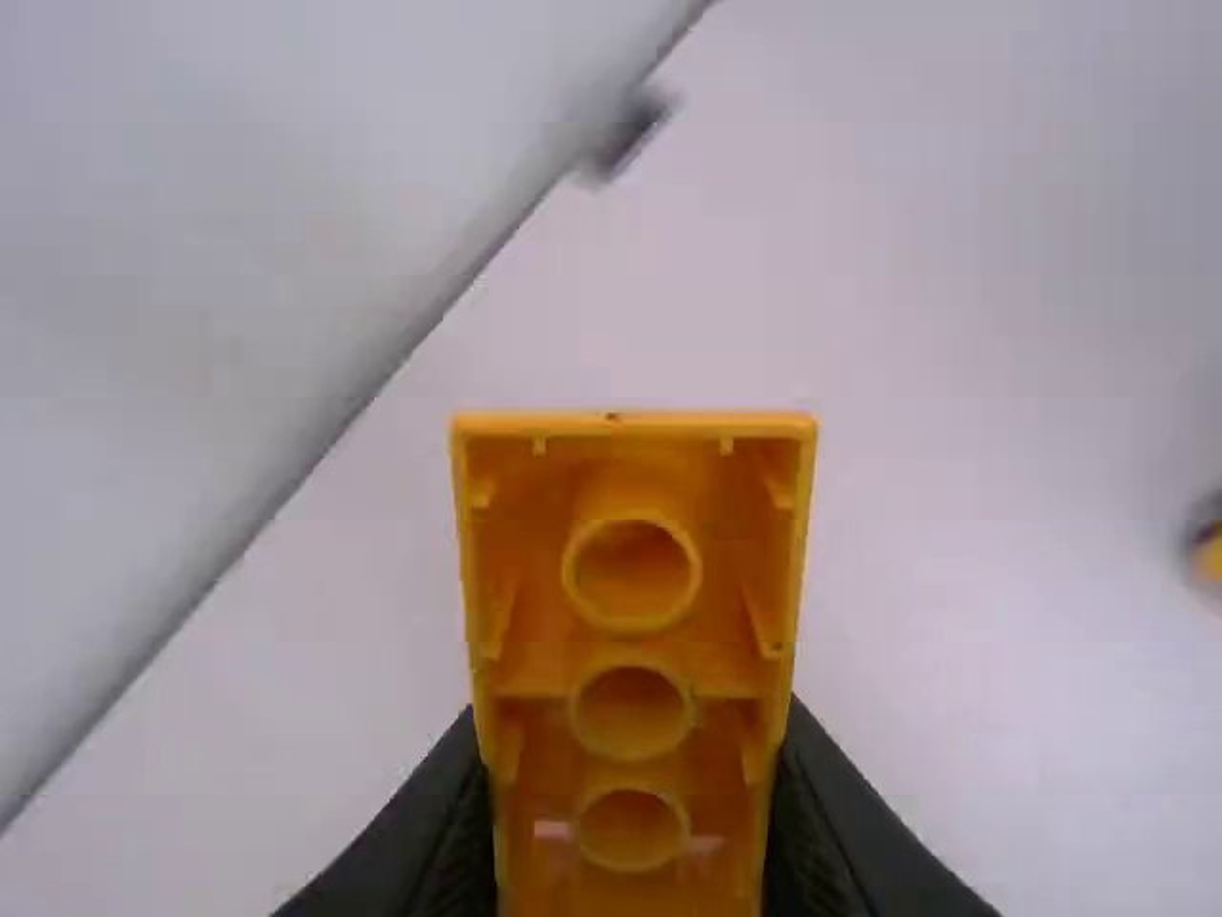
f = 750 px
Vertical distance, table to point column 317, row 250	76 millimeters
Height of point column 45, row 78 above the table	207 millimeters
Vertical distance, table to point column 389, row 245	43 millimeters
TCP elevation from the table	251 millimeters
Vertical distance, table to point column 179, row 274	123 millimeters
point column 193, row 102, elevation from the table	167 millimeters
